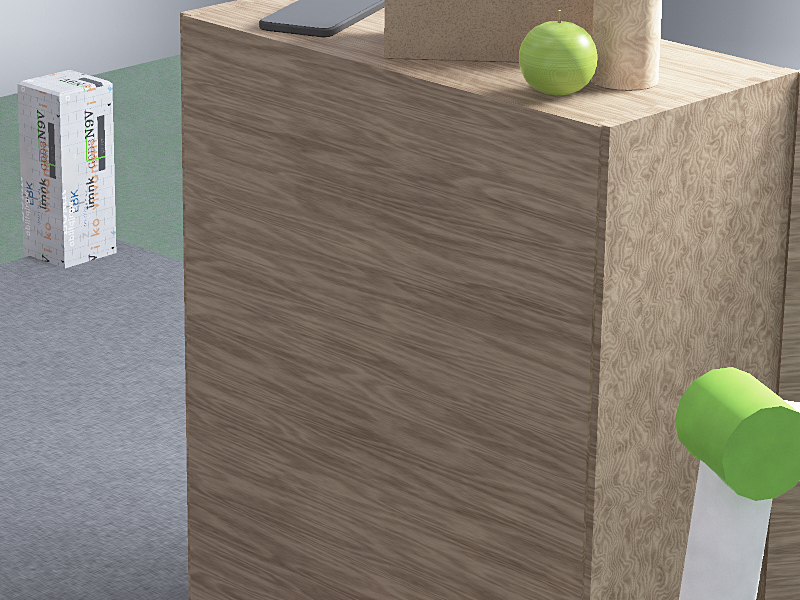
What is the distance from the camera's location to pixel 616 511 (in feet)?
7.241

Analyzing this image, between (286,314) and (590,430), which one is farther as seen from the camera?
(286,314)

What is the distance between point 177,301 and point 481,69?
1403mm

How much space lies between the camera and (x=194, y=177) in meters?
2.438

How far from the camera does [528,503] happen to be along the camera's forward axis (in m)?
2.231

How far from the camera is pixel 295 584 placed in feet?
8.120

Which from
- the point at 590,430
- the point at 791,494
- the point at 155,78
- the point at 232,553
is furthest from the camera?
the point at 155,78

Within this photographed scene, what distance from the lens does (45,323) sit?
11.437ft

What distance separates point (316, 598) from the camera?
2458mm

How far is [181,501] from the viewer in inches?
116.57

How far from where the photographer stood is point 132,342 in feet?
11.237

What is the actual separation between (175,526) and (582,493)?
822 millimetres

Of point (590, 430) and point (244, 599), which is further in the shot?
point (244, 599)

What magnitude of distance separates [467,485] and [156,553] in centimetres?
65.0

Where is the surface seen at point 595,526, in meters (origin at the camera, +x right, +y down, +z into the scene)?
(0.161, 0.187, 2.191)

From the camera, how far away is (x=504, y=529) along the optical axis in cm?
225.9

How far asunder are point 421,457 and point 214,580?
0.345 metres

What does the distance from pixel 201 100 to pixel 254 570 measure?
45.2 cm

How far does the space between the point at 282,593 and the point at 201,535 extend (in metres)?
0.116

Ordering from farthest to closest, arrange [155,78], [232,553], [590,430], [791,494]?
[155,78] → [232,553] → [791,494] → [590,430]

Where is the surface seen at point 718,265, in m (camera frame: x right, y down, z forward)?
(0.267, -0.029, 2.225)

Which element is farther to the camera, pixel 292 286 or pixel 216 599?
pixel 216 599

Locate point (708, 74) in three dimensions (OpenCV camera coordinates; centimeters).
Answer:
(25.9, -18.9, 222.7)
